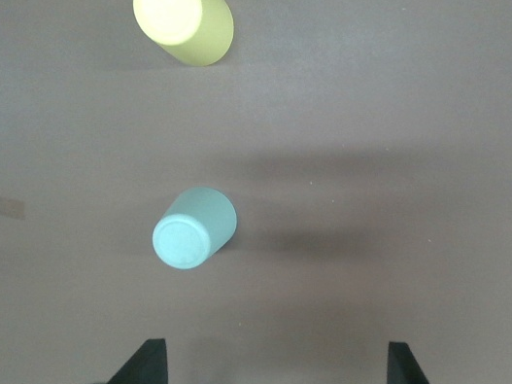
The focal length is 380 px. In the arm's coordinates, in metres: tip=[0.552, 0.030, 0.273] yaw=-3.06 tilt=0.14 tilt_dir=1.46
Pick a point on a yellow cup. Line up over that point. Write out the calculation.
Yellow cup: pixel (181, 13)
Spot straight below the gripper: (300, 204)
Offset right in the image ≈ -0.091 m
Offset up in the image ≈ 0.180 m
Image right, in the arm's axes = (cos(yaw), sin(yaw)) = (cos(-3.06), sin(-3.06)) = (-0.997, -0.082)
Image up, in the arm's axes = (-sin(yaw), cos(yaw)) = (0.082, -0.997)
Move = offset right * image right + offset up * image up = -0.091 * (-0.997, -0.082) + 0.180 * (0.082, -0.997) = (0.105, -0.172) m
New position = tip + move = (0.552, 0.030) + (0.105, -0.172) = (0.657, -0.142) m
Distance to move = sqrt(0.105^2 + (-0.172)^2) = 0.202 m
Lined up to begin with (within 0.02 m)? 0.202 >= 0.02, so no
